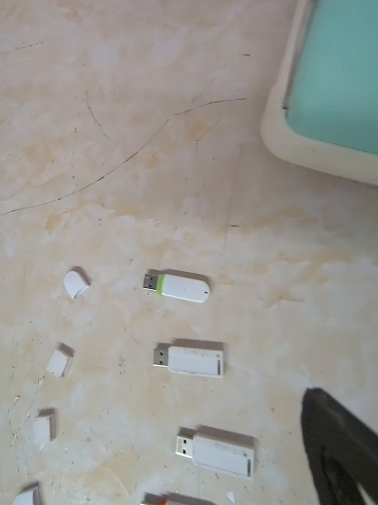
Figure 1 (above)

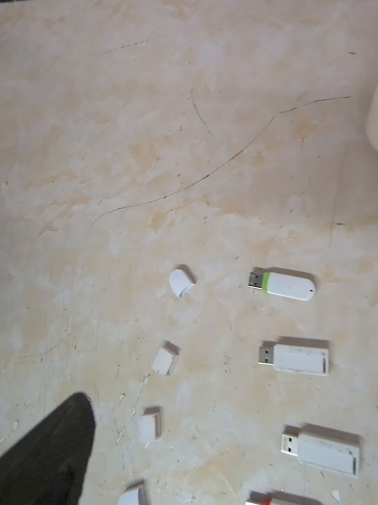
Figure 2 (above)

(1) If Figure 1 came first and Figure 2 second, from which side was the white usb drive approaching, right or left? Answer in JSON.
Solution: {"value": "left"}
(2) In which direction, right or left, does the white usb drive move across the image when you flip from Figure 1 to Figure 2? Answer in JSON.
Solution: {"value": "right"}
